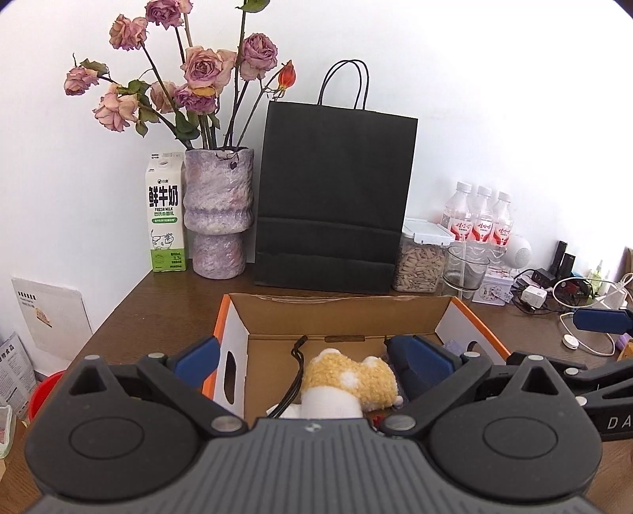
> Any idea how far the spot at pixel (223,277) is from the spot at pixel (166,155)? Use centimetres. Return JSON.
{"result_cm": 26.4}
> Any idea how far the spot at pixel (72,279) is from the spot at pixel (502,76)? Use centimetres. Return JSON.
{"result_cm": 126.5}
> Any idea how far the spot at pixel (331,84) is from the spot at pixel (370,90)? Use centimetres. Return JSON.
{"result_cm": 8.0}
